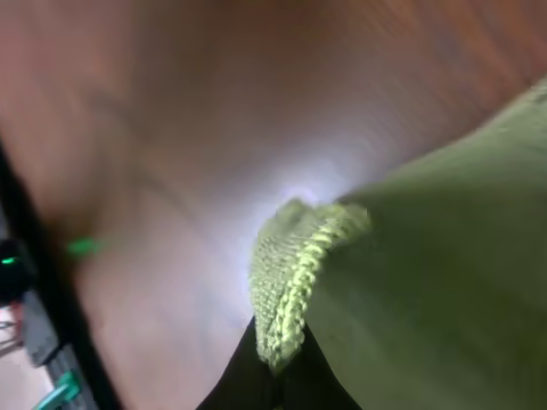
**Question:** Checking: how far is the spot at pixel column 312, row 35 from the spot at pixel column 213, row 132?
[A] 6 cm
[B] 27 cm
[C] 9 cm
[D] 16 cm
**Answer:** C

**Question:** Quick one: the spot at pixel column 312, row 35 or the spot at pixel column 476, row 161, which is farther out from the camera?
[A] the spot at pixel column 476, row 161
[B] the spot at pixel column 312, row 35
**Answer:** B

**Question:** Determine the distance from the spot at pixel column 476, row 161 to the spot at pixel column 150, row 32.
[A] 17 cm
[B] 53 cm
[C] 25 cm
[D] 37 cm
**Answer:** C

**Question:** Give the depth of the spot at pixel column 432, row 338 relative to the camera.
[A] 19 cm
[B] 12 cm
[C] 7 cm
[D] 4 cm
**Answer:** A

